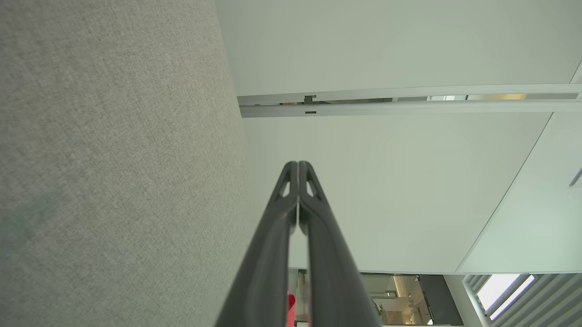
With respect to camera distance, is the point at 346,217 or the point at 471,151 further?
the point at 346,217

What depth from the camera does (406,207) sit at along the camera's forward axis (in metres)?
0.903

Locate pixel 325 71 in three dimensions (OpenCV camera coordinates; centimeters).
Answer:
(9.9, -24.0, 62.5)

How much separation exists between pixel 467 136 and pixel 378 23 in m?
0.480

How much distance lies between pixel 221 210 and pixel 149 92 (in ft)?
0.574

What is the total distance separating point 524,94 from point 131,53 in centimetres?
97.9

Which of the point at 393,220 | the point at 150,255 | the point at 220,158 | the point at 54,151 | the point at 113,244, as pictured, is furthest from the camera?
the point at 393,220

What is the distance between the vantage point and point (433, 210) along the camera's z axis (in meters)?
0.903

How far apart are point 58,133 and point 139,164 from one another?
0.058 meters

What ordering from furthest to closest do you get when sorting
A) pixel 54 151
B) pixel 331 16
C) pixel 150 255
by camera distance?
pixel 331 16 → pixel 150 255 → pixel 54 151

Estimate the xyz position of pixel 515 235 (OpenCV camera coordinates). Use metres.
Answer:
(1.041, 0.373, 0.971)

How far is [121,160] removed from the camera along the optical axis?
0.154m

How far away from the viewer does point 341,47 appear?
58.9 cm

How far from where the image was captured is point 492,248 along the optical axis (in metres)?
1.026

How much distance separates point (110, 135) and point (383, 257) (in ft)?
4.048

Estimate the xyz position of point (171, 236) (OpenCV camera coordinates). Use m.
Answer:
(-0.111, 0.076, 0.204)

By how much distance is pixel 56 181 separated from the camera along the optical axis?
11.5 centimetres

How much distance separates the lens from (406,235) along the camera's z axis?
0.997m

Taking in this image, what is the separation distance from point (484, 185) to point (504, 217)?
9.68 inches

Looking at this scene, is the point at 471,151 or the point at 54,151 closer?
the point at 54,151

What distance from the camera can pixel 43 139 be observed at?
0.109 m

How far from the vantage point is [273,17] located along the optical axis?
55.9 cm

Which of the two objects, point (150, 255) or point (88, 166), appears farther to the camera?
point (150, 255)
